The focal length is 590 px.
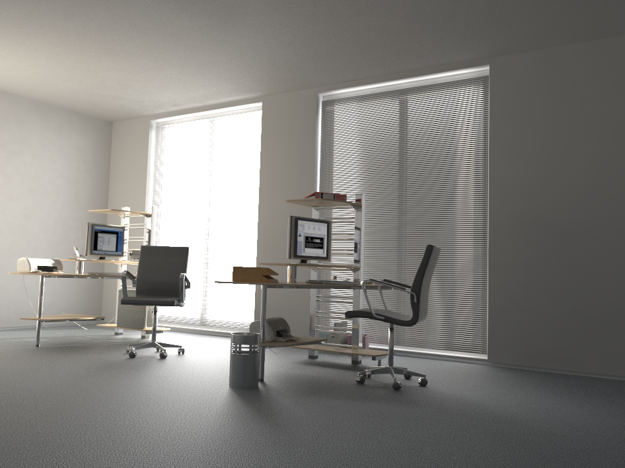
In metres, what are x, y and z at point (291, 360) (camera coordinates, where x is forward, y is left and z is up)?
(5.49, 0.20, -1.18)

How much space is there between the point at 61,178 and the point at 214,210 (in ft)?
7.21

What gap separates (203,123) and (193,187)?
0.89 metres

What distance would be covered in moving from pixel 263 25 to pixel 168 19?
824 mm

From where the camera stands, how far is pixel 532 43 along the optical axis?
17.7 ft

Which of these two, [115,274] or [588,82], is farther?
[115,274]

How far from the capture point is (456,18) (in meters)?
4.91

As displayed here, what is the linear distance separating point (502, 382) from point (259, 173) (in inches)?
159

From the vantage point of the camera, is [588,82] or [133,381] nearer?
[133,381]

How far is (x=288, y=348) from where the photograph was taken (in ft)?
20.9

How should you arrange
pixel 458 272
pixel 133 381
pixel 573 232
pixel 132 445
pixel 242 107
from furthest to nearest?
1. pixel 242 107
2. pixel 458 272
3. pixel 573 232
4. pixel 133 381
5. pixel 132 445

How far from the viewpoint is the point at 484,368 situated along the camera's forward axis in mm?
5342

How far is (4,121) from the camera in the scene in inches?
289

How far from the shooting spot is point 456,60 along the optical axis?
19.3 ft

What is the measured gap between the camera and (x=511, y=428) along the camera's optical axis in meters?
3.21

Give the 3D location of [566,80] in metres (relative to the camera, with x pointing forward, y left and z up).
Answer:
(5.39, -2.34, 1.42)

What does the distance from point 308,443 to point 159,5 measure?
375 cm

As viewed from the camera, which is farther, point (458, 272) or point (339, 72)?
point (339, 72)

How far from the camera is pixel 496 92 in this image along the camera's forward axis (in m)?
5.72

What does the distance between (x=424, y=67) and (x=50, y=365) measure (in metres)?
4.53

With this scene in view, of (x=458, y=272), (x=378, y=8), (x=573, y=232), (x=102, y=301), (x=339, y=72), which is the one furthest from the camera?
(x=102, y=301)

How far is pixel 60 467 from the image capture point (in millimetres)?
2361

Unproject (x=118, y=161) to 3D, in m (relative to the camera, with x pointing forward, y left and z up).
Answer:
(8.62, 2.86, 1.07)
